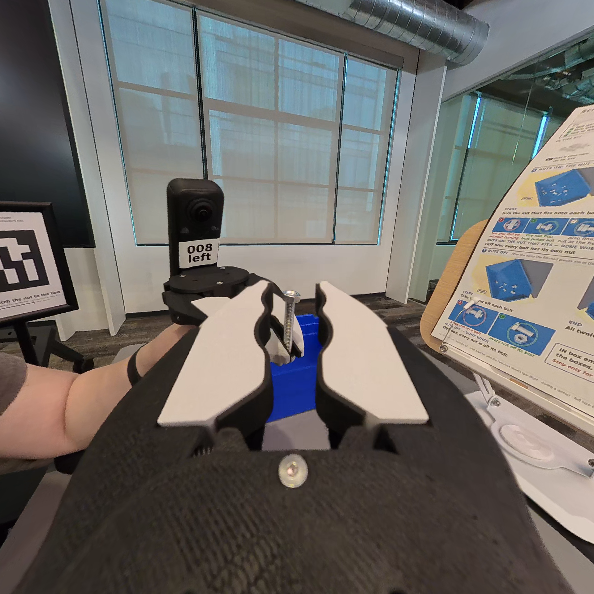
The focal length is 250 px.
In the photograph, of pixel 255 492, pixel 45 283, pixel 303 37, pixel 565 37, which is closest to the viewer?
pixel 255 492

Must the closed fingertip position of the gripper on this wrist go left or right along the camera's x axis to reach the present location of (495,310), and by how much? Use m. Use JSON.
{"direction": "right", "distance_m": 0.293}

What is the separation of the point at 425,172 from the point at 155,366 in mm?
3631

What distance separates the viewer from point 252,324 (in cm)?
9.7

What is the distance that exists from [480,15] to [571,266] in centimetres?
372.9

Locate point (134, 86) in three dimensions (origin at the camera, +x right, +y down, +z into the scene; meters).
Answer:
(-1.445, -1.874, 2.219)

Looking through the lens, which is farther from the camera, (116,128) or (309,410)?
(116,128)

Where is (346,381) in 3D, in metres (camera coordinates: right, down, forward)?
(0.015, 0.025, 0.074)

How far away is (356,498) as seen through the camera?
0.046 metres

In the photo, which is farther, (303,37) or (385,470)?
(303,37)

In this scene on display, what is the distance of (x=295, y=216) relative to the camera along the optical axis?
3.060m

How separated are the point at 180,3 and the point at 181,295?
331.1cm

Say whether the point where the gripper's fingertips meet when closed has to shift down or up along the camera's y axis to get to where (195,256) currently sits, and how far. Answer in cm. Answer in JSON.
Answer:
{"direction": "up", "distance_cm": 3.2}

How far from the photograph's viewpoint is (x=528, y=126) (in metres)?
3.915

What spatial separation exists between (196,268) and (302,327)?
404 mm

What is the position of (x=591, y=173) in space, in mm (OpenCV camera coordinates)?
(388, -163, 328)

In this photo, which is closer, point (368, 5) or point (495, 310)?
point (495, 310)

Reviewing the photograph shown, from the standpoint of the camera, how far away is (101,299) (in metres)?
2.330

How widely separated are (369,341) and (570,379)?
354mm

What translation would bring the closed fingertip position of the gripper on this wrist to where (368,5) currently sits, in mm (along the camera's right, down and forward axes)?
(571, -2306, 1829)

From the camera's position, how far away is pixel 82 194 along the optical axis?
1088 millimetres

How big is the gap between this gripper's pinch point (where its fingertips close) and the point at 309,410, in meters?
0.374

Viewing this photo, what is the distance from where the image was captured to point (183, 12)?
218.8 cm

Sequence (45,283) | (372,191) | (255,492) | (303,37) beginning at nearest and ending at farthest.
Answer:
(255,492)
(45,283)
(303,37)
(372,191)

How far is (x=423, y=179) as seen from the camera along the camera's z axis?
3016 mm

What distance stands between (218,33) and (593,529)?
3.550 metres

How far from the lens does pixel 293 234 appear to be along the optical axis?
3112 mm
